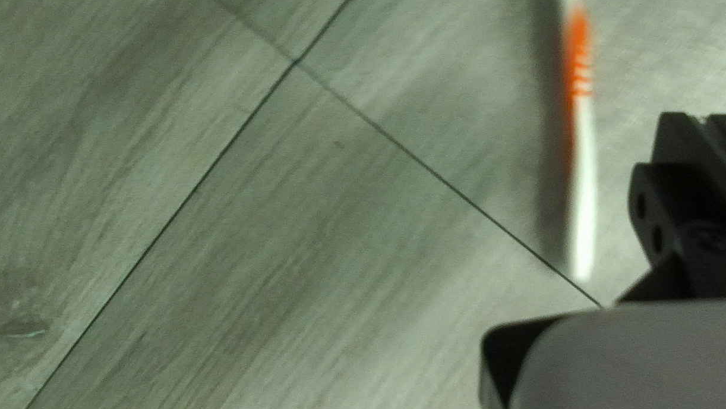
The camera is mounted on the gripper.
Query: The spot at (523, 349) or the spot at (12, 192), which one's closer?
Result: spot at (523, 349)
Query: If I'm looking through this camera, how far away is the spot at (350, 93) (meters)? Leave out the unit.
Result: 0.222
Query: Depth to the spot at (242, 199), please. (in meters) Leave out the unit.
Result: 0.233
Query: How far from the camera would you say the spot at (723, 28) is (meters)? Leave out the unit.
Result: 0.198
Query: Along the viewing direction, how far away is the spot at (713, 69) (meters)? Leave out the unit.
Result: 0.200
